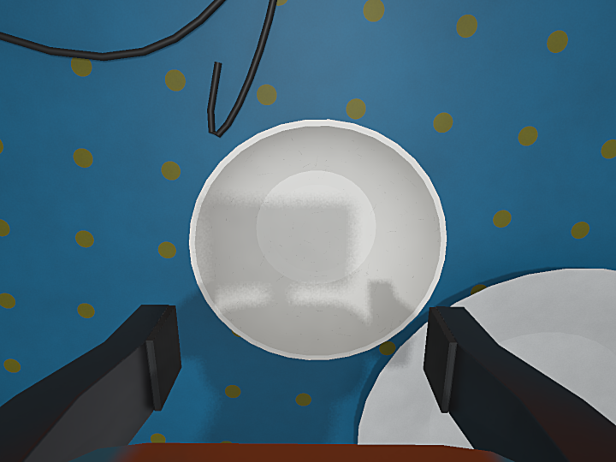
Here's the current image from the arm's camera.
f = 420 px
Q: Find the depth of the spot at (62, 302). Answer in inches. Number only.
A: 11.1
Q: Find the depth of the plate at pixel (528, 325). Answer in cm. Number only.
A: 28.3
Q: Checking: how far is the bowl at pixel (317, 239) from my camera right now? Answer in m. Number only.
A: 0.265
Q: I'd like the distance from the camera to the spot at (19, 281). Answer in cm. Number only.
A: 27.6
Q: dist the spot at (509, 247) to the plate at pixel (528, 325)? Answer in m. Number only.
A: 0.056
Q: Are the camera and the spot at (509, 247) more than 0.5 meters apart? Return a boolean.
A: False
